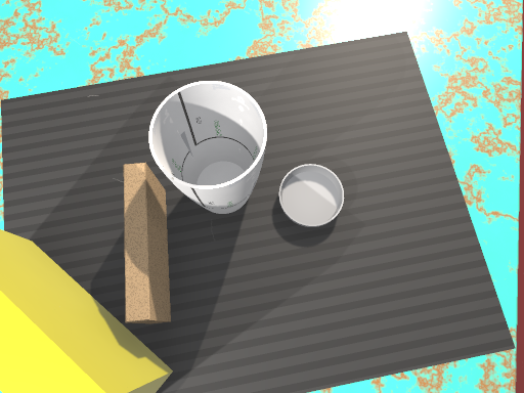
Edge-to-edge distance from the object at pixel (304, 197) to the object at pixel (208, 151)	24 millimeters
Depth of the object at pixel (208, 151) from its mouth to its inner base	117 millimeters
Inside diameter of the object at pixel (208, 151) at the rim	77 millimeters
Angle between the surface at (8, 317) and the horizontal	0°
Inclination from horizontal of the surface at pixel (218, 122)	83°
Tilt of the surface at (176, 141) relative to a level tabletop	84°
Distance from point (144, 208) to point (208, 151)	92 millimeters
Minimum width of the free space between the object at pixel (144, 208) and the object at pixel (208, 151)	18 millimeters
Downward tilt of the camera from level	73°
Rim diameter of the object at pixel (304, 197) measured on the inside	57 millimeters
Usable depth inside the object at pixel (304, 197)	11 millimeters
